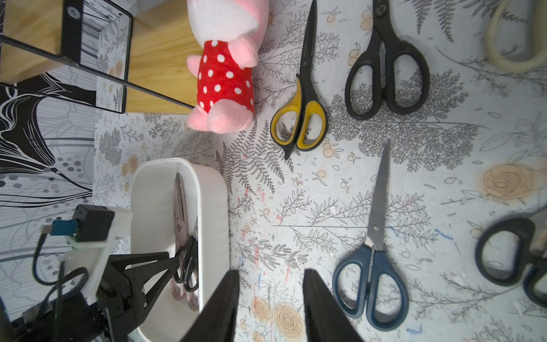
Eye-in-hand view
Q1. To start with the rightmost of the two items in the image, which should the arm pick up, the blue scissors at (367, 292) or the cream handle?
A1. the cream handle

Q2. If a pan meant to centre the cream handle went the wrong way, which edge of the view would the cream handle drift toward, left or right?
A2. right

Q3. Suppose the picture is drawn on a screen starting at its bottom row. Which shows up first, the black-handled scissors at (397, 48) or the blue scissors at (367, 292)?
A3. the blue scissors

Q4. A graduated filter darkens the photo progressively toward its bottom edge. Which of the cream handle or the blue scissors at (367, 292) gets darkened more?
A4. the blue scissors

